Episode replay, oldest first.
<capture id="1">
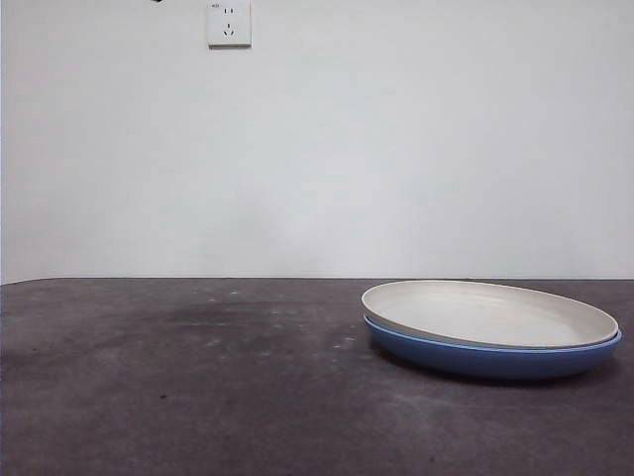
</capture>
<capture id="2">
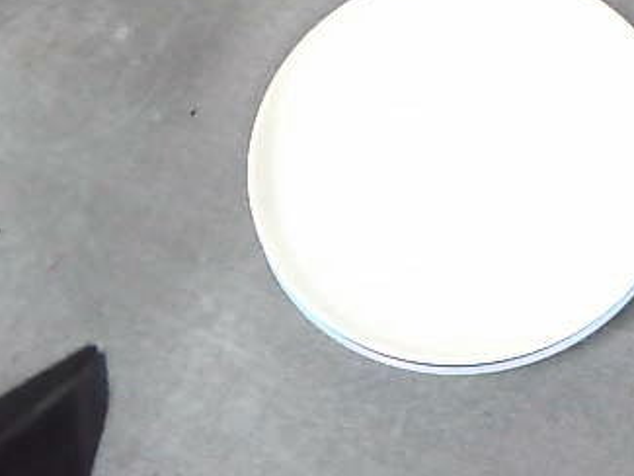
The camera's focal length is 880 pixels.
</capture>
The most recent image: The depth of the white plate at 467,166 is 43.0 cm.
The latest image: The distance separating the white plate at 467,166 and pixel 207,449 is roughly 18.0 cm.
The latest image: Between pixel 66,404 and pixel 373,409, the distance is 29.9 cm.
